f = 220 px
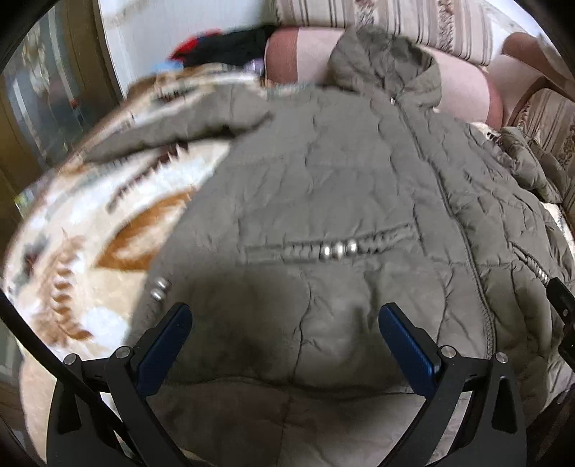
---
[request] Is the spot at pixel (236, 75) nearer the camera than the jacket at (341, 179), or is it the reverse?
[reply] the jacket at (341, 179)
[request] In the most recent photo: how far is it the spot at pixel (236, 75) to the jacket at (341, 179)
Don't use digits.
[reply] twenty-two inches
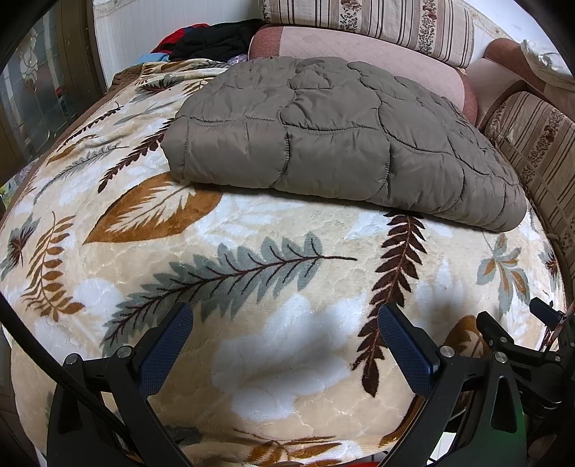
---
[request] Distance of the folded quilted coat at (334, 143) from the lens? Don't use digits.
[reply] seven inches
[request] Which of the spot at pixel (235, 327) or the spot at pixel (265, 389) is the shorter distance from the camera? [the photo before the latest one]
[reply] the spot at pixel (265, 389)
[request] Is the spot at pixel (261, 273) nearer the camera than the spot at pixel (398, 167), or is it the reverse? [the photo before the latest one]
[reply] the spot at pixel (261, 273)
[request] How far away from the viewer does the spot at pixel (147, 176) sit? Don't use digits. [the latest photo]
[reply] ten inches
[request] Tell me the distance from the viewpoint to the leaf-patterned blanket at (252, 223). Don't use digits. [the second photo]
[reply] eight inches
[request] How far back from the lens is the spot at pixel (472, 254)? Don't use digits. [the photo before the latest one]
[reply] six inches
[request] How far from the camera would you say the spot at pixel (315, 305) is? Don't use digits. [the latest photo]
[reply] seven inches
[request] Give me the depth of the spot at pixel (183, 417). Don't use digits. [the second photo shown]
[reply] four inches
